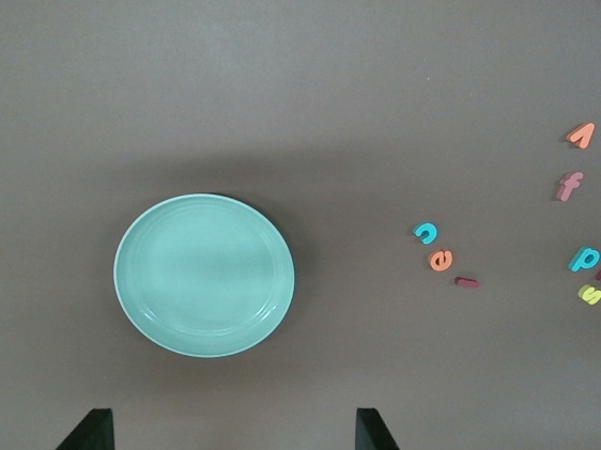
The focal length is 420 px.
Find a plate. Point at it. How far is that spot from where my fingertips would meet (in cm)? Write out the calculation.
Where the fingertips would meet: at (236, 417), depth ≈ 16.4 cm
Plate: at (205, 267), depth ≈ 47.1 cm
Ahead = object depth − fingertip depth = 47.1 − 16.4 = 30.7 cm
Right of the fingertips ≈ -5.3 cm
Down from the fingertips ≈ -5.5 cm
Total distance = √(ahead² + right² + down²) = √(30.7² + (-5.3)² + (-5.5)²) = 31.6 cm
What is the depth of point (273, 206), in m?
0.45
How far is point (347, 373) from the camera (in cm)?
54.0
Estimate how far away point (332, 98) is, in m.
0.41
